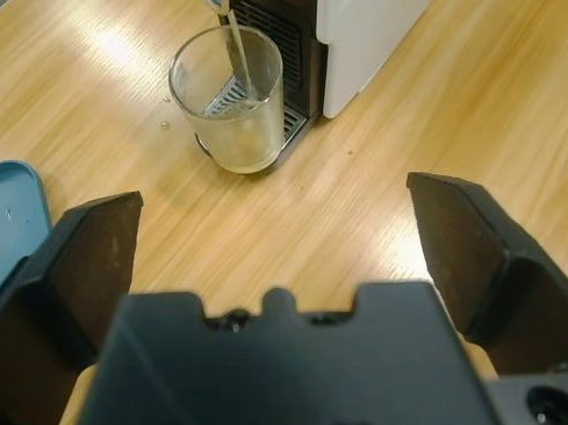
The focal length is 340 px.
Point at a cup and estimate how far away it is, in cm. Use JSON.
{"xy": [232, 124], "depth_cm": 23.1}
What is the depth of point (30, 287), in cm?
7.0
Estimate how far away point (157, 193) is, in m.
0.315
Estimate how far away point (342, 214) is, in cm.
29.5
